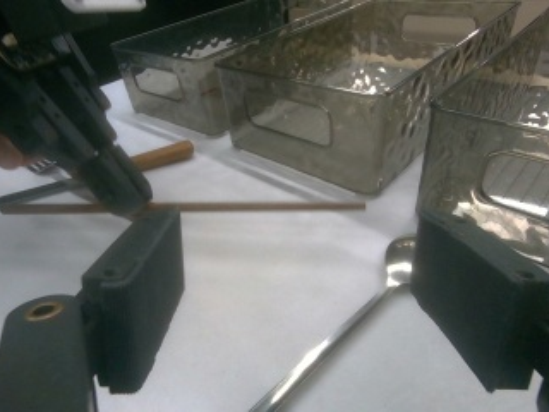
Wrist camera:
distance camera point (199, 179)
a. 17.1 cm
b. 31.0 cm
b
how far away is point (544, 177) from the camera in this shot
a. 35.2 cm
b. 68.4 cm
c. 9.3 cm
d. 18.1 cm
d
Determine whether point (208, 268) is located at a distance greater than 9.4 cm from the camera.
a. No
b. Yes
b
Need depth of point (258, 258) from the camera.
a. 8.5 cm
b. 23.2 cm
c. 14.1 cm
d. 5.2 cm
b
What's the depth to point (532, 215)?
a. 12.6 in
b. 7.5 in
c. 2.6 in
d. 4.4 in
b
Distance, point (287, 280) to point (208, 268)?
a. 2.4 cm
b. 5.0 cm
b
